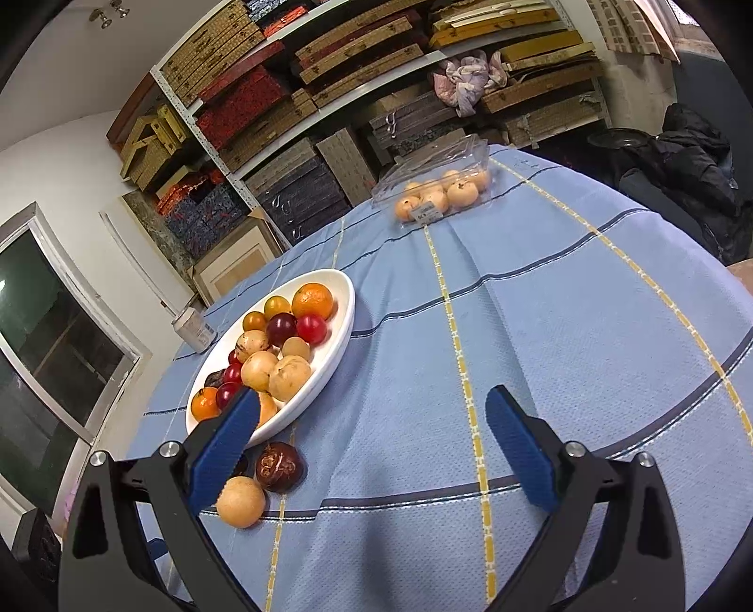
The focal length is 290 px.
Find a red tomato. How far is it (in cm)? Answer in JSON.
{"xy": [312, 328], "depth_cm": 28.7}
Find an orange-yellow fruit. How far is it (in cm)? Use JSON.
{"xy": [312, 298], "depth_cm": 30.9}
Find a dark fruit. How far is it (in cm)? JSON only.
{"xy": [281, 328], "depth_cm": 31.0}
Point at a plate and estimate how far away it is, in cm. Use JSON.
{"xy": [330, 356], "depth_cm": 22.3}
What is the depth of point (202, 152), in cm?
144.2
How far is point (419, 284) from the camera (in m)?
0.296
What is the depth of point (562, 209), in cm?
24.5
